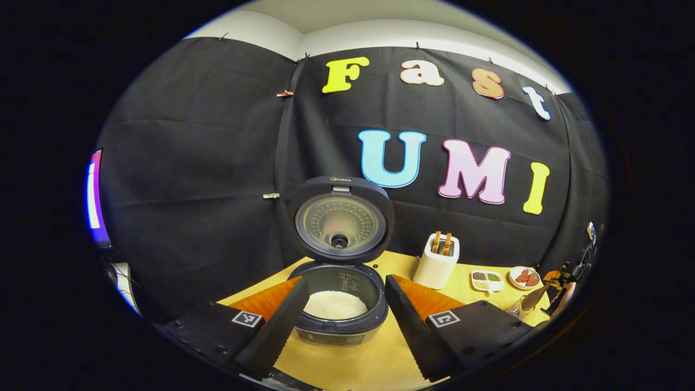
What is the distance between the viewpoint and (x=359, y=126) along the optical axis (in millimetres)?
861

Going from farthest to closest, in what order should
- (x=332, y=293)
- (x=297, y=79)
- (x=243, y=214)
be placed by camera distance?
(x=297, y=79) > (x=243, y=214) > (x=332, y=293)

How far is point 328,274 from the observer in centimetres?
42.3

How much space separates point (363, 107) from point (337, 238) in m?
0.811

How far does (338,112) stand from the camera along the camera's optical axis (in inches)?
34.51

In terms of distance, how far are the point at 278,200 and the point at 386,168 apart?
676 millimetres

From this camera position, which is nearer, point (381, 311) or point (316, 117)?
point (381, 311)

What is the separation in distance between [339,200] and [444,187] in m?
0.634

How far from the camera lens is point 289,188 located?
1.023 m

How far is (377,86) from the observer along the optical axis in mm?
787

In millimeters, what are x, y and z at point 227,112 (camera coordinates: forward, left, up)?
(637, 631, 519)

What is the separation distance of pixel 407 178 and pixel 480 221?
0.466m

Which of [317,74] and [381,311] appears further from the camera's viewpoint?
[317,74]

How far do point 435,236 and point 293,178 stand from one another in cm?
84.4

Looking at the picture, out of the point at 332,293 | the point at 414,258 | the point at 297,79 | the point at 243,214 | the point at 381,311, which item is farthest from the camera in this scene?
the point at 297,79

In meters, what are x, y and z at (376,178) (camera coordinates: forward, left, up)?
(0.872, -0.144, 0.116)

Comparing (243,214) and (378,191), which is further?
(243,214)

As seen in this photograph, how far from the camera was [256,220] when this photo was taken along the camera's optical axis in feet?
2.954

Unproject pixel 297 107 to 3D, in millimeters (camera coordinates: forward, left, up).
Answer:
(943, 322, 667)

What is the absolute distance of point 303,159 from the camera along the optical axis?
3.244 feet

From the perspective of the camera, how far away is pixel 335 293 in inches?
16.84

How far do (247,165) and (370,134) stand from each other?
68.9cm

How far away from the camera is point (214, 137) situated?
2.016 feet
